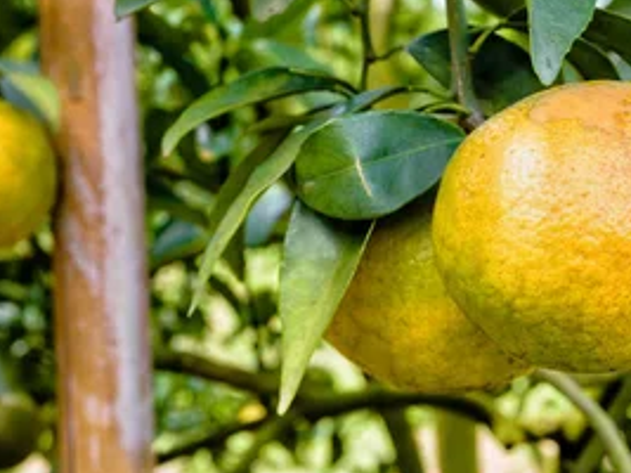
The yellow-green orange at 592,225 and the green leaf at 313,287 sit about 7.6cm from each other.
